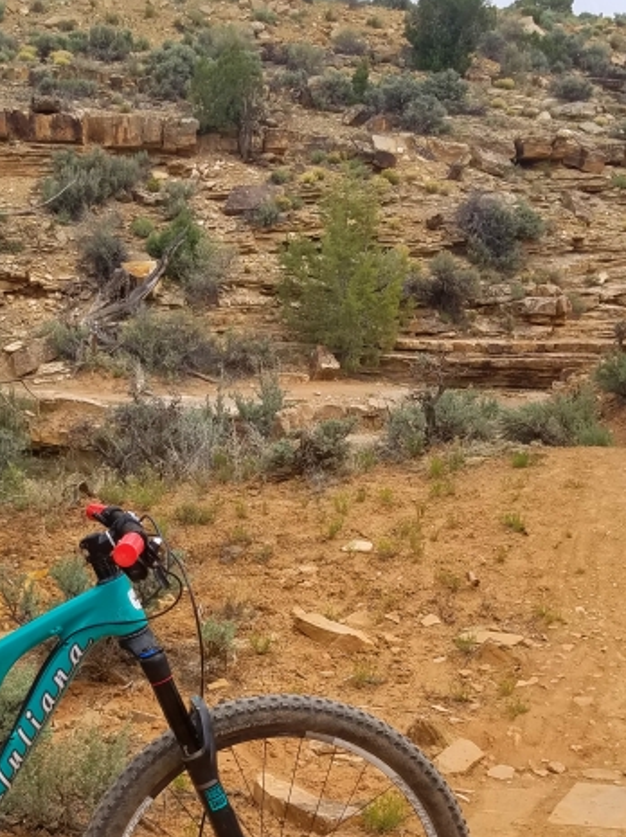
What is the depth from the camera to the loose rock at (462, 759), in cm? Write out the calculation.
Edges: (441, 772), (475, 743)
Real span across the line of sight ≈ 20.5 cm
Span in pixels = √((475 − 441)² + (772 − 743)²) = 45 px
Focal length ≈ 1180 px
Distance from the camera = focal length × real span ÷ span in pixels = 1180 × 20.5 ÷ 45 = 537.6 cm
